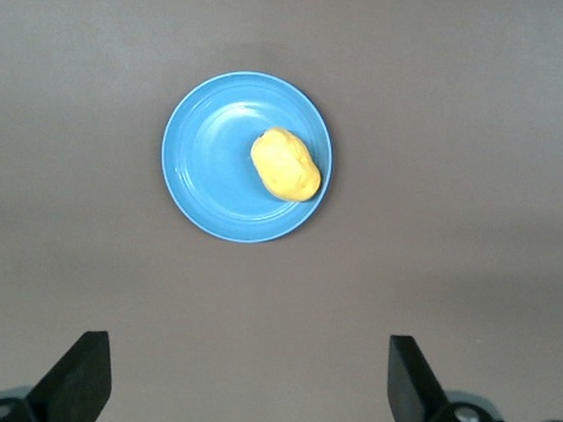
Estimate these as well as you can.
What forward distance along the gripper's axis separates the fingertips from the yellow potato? 14.3 inches
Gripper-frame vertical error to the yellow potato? Up 0.7 inches
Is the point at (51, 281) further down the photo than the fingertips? No
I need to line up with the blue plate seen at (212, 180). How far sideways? Left 2.8 inches
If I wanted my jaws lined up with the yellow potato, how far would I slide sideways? Right 0.7 inches
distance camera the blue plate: 22.5 inches
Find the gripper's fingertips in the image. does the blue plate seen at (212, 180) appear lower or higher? Higher
